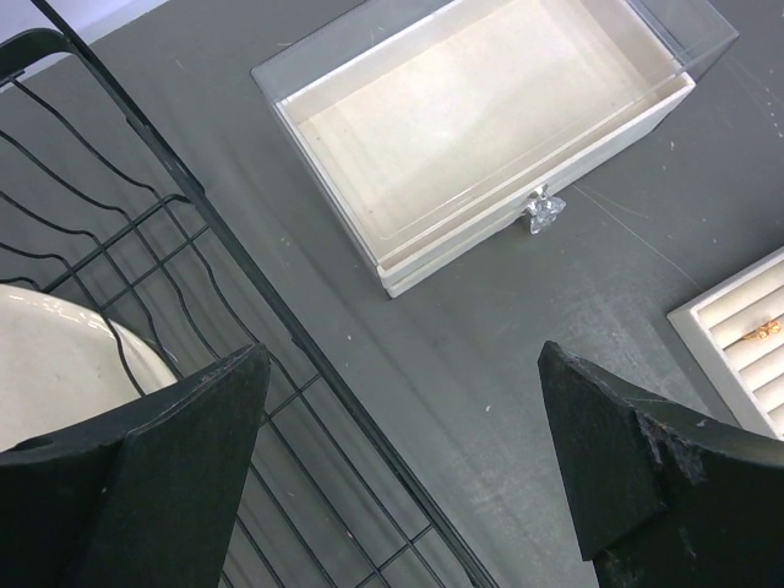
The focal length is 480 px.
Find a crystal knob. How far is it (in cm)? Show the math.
Pixel: (543, 211)
Endpoints: (530, 201), (551, 221)
Span in the image = √((551 − 530)² + (221 − 201)²) = 29 px
Real span ≈ 1.9 cm
Distance = focal length × real span ÷ span in the image = 480 × 1.9 ÷ 29 = 31.4 cm
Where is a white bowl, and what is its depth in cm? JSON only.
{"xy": [61, 368], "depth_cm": 29.4}
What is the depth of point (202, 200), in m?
0.201
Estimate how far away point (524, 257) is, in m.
0.343
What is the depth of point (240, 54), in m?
0.387
